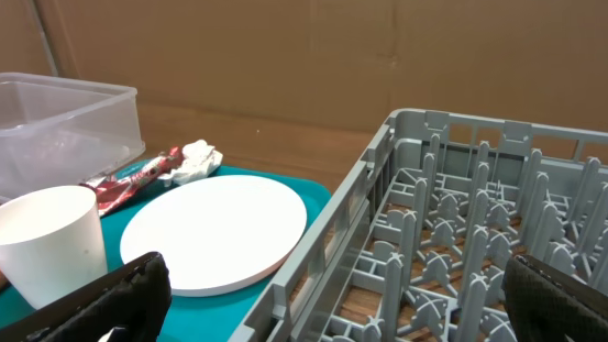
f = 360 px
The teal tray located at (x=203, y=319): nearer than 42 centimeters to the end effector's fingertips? yes
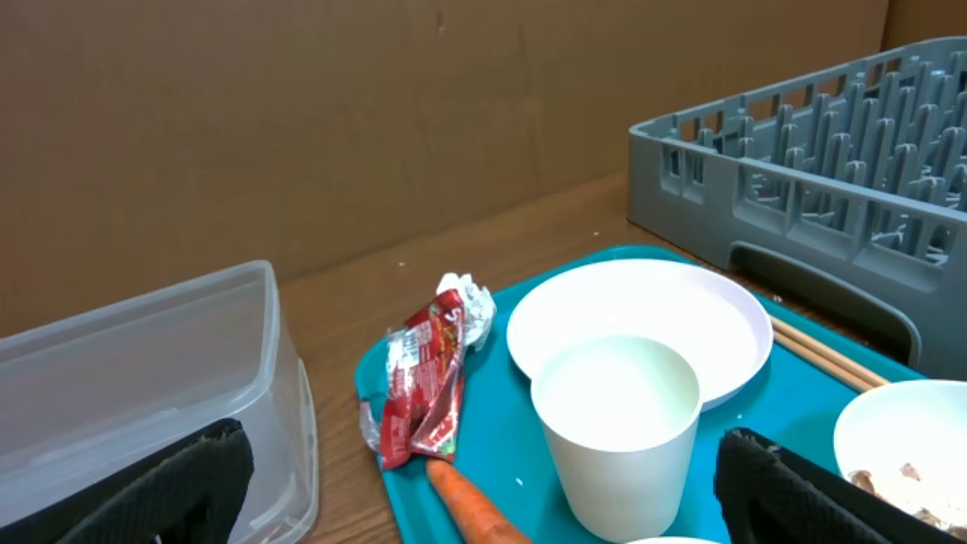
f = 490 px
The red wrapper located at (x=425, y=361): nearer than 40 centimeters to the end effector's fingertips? yes
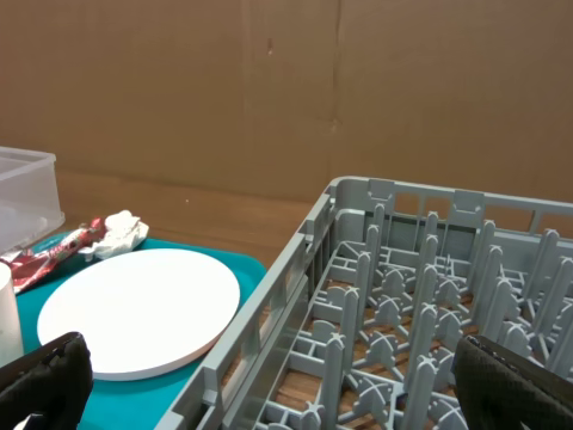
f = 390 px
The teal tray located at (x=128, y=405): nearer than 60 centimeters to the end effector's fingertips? yes
